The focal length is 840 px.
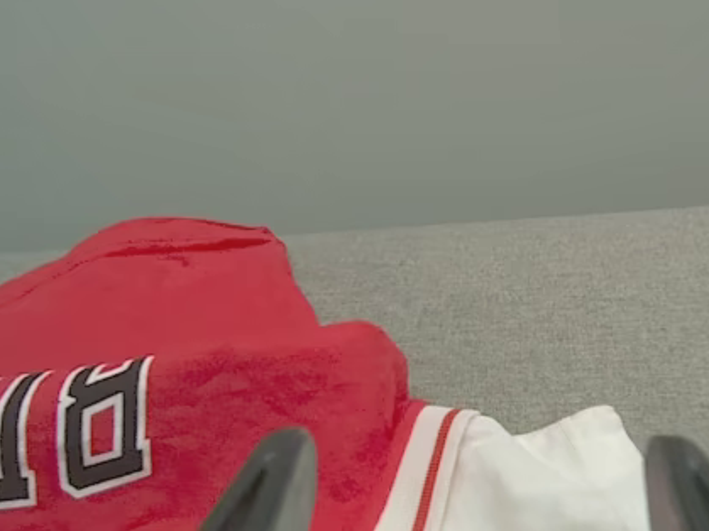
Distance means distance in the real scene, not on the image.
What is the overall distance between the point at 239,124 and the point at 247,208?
0.068 meters

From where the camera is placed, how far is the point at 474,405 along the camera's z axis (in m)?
0.276

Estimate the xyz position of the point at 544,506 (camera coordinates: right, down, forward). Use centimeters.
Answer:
(5.1, 6.5, 21.4)

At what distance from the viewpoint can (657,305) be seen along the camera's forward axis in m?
0.316

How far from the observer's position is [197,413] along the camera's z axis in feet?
0.798

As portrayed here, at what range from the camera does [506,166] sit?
0.591m

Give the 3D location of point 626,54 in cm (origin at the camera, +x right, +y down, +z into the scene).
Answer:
(17.4, -13.3, 53.0)

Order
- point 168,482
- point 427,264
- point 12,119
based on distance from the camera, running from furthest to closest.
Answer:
point 12,119
point 427,264
point 168,482

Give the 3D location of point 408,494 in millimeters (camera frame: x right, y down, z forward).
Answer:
(15, 66, 231)

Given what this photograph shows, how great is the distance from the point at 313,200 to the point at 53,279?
0.290m

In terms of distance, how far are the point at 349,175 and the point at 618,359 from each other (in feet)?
1.202

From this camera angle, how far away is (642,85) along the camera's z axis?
0.537m

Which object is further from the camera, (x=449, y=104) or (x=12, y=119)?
(x=12, y=119)

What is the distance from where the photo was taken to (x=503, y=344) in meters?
0.307

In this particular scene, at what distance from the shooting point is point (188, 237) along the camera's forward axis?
397 mm

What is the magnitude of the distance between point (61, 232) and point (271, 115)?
22.5 centimetres

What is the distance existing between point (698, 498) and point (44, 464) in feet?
0.654

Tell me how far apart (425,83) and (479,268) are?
0.242 m

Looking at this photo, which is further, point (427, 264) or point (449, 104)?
point (449, 104)

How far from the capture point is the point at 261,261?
0.389 metres

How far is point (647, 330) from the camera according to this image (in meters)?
0.299

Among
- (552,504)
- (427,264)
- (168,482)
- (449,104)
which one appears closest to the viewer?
(552,504)
